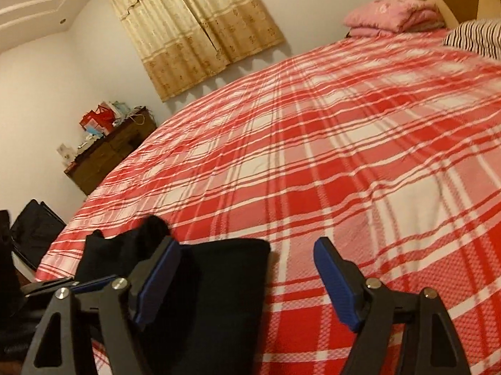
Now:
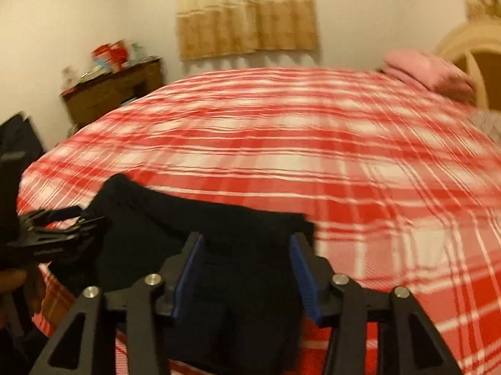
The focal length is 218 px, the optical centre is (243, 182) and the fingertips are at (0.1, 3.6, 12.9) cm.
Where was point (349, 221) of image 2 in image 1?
[314, 209]
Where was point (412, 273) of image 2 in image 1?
[394, 250]
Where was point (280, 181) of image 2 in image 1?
[245, 189]
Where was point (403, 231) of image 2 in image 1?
[378, 199]
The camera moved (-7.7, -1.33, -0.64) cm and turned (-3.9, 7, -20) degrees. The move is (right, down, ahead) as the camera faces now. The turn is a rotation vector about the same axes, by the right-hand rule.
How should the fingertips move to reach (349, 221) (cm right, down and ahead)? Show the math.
Match in image 1: (314, 209)
Lens distortion: too large to triangulate
Depth by eye ~ 20.4 cm
Right of the camera ~ 11.0 cm
Down from the camera ~ 4.1 cm
Offset = (right, down, depth) - fingertips = (11.0, 4.1, 20.4) - (0.1, 3.6, 12.9) = (10.9, 0.5, 7.5) cm
Between the fingers? no
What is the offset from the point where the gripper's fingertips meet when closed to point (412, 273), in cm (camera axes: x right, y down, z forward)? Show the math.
Match in image 1: (394, 250)
Lens distortion: too large to triangulate
Depth by eye ~ 13.3 cm
Right of the camera ~ 14.6 cm
Down from the camera ~ 7.9 cm
Offset = (right, down, depth) - fingertips = (14.6, 7.9, 13.3) - (0.1, 3.6, 12.9) = (14.5, 4.3, 0.4) cm
Between the fingers? no
